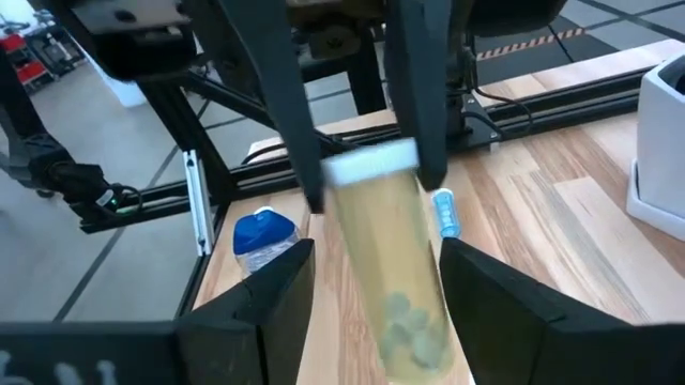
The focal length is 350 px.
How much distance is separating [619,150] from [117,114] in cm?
409.7

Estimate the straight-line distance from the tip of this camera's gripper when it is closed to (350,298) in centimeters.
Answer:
27.8

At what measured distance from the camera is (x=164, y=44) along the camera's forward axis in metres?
0.15

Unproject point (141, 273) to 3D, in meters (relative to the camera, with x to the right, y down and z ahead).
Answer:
(-1.048, 0.400, 1.773)

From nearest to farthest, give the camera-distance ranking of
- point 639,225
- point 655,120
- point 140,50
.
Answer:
point 140,50, point 655,120, point 639,225

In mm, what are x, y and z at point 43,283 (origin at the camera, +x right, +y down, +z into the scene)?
(-1691, 495, 1924)

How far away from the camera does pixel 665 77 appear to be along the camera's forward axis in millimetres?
292

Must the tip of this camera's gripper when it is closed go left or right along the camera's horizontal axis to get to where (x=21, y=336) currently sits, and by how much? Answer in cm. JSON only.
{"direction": "left", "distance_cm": 4.4}

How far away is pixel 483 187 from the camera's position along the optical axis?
0.45 m

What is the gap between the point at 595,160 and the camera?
1.401 ft

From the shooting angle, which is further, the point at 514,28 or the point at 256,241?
the point at 256,241

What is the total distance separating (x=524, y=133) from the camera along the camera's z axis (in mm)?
494

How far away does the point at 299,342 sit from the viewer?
0.280 feet

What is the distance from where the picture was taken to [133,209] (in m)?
0.60

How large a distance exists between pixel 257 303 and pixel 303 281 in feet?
0.07

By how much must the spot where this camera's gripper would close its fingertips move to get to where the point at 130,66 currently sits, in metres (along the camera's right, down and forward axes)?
(-0.100, -0.072, 0.034)

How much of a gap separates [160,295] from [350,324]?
156.4 centimetres

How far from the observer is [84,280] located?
71.78 inches

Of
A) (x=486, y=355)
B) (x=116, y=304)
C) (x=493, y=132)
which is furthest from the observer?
(x=116, y=304)

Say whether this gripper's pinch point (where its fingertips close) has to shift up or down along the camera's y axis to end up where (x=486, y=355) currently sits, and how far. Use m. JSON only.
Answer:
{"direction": "down", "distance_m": 0.018}

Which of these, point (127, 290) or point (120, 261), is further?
point (120, 261)

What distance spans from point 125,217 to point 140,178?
1.98m

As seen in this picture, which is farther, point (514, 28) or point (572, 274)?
point (572, 274)

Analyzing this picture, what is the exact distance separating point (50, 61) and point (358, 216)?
5.71 metres

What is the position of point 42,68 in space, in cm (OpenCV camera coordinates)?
(-368.3, -152.9, 417.8)

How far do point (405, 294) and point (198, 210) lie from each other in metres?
0.46

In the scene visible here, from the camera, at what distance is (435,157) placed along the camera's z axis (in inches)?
3.82
